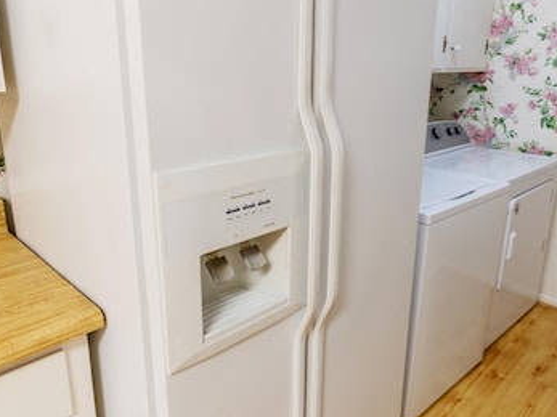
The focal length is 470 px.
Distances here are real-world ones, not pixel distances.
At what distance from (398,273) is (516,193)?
1023 millimetres

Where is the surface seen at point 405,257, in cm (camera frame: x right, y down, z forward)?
(39, 15, 143)

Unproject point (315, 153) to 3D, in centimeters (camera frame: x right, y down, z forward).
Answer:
(8, -11, 95)

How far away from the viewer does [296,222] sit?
0.97 meters

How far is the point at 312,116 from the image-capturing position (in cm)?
96

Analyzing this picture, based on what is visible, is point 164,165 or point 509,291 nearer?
point 164,165

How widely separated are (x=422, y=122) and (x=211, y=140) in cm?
78

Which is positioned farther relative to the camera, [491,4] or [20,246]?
[491,4]

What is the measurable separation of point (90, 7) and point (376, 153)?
0.73 m

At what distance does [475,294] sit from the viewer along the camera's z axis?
6.52 feet

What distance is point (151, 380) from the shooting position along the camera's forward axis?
862 millimetres

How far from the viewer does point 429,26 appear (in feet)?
4.16

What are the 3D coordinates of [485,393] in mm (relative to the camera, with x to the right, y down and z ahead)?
(913, 815, 2087)

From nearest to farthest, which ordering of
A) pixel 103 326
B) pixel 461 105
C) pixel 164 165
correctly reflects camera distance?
pixel 164 165 → pixel 103 326 → pixel 461 105

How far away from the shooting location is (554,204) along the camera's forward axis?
261cm

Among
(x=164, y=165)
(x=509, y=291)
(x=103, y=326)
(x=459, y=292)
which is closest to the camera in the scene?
(x=164, y=165)

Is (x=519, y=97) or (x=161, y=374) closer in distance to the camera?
(x=161, y=374)

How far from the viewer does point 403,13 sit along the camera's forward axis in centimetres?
116

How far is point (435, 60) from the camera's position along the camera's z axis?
2163 mm

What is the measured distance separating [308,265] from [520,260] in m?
1.76

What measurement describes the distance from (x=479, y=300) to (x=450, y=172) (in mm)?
592

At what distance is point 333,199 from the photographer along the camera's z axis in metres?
1.04

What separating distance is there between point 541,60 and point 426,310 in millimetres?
1676
